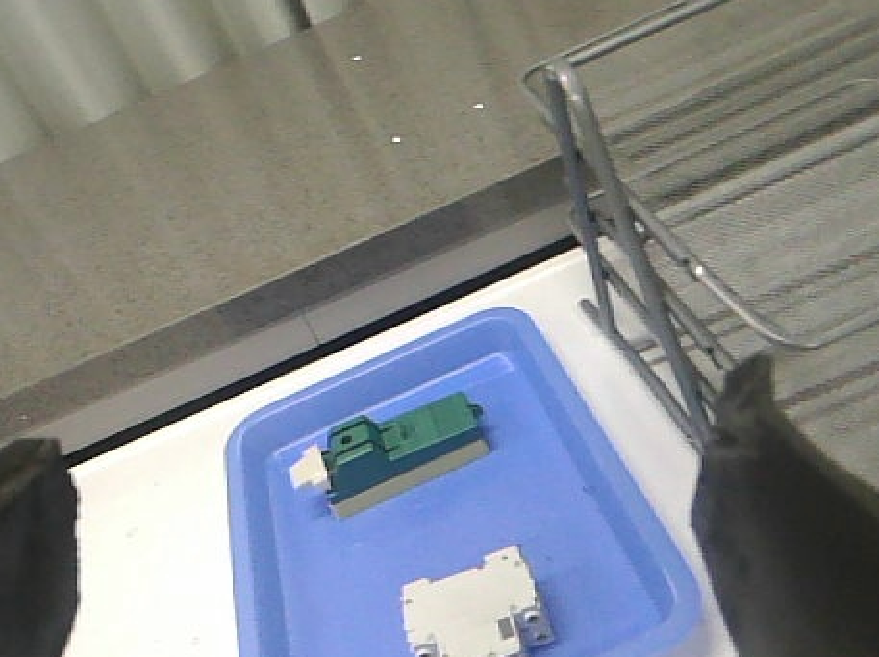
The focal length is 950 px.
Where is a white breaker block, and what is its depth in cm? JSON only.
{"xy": [477, 617], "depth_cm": 50.3}
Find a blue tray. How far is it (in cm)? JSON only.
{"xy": [274, 625], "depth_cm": 57.7}
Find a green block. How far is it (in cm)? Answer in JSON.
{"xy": [404, 450], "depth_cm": 63.0}
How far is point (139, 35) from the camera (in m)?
1.16
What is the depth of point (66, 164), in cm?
113.1
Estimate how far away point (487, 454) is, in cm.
64.1
